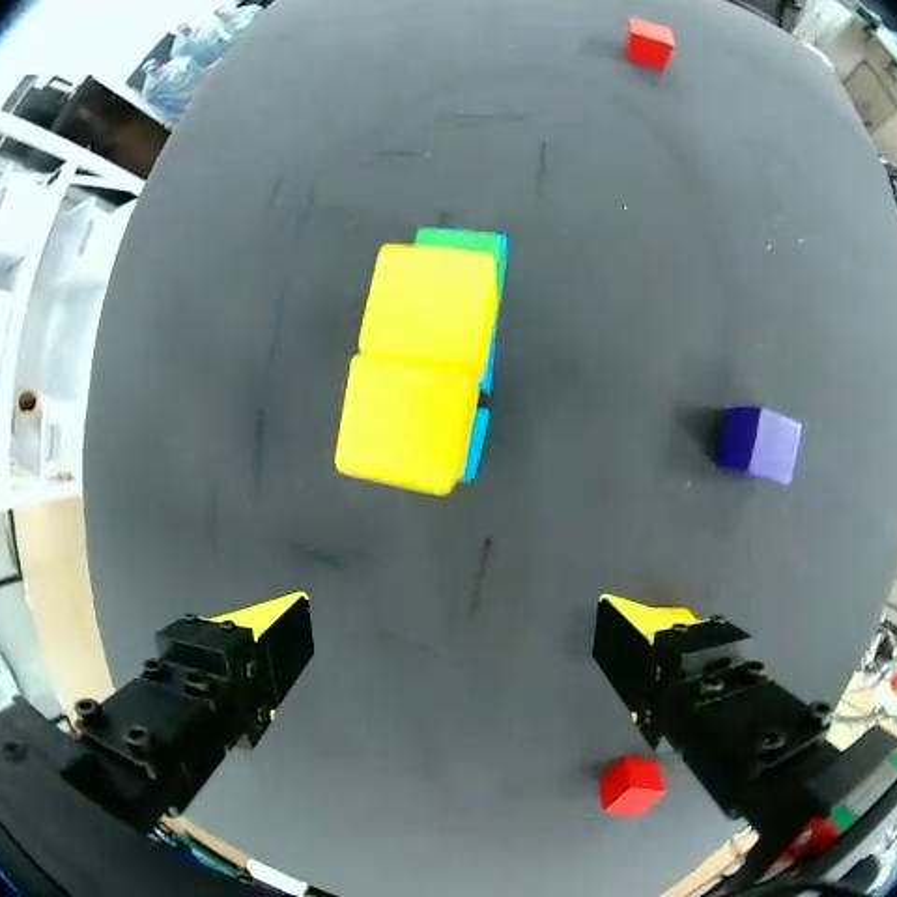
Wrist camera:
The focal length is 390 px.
In the camera's view, should the gripper head right or left to get from the yellow cube at (406, 412) to the purple cube at (759, 440)?
=> Right.
If the camera image were flipped horizontally, on which side of the purple cube at (759, 440) would the yellow cube at (406, 412) appear, left or right?
=> Right.
